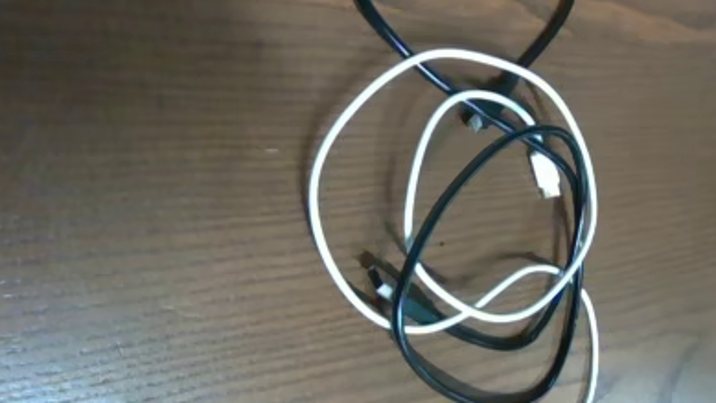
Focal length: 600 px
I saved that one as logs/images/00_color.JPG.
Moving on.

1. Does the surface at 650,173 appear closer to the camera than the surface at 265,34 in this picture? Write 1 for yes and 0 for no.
0
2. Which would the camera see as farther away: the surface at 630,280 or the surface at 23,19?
the surface at 630,280
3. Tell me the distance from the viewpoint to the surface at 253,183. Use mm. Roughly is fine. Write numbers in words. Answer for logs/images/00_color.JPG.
two hundred nine millimetres
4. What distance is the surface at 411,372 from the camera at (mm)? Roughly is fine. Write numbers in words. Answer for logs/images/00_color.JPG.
two hundred forty millimetres
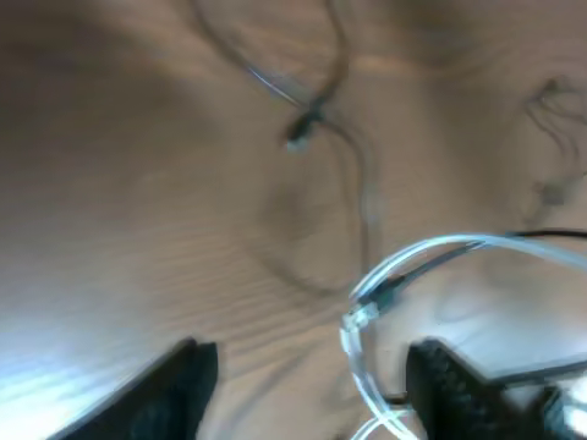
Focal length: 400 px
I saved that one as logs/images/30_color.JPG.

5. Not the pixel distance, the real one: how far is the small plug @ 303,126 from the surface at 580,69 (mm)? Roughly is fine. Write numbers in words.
five hundred ninety-two millimetres
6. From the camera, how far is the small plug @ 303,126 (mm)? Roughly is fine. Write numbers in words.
two hundred sixty-eight millimetres
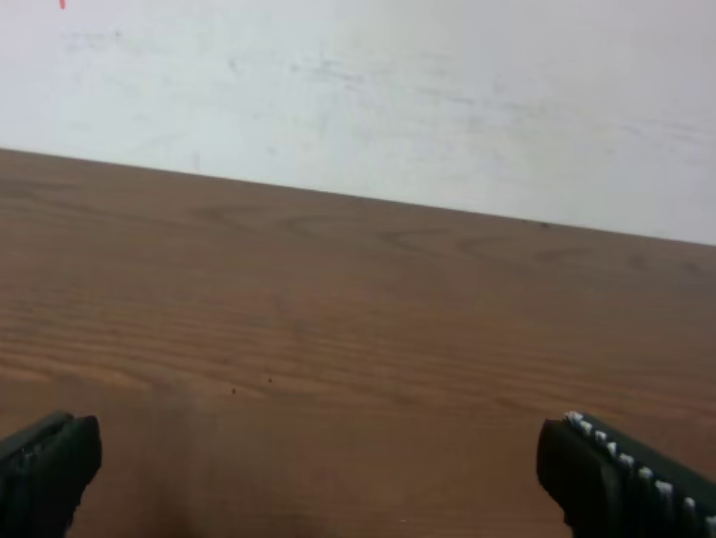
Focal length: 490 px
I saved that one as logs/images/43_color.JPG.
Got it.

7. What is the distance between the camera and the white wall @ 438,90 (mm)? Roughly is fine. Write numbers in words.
five hundred seventy-five millimetres
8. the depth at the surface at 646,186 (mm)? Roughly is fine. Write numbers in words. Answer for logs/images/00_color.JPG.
three hundred twenty-three millimetres
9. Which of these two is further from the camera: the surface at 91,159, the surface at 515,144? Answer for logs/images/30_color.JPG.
the surface at 515,144
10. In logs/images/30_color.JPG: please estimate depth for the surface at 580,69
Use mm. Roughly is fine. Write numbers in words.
six hundred eight millimetres
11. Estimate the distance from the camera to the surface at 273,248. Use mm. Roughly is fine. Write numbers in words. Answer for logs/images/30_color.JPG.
two hundred fifty-two millimetres
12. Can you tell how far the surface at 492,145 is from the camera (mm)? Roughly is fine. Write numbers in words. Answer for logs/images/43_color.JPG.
six hundred nineteen millimetres
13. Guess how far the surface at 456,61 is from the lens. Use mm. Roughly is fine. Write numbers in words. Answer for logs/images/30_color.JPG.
three hundred eighty-seven millimetres
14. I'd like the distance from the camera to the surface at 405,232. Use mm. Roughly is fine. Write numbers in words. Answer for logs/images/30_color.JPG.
three hundred thirty-three millimetres
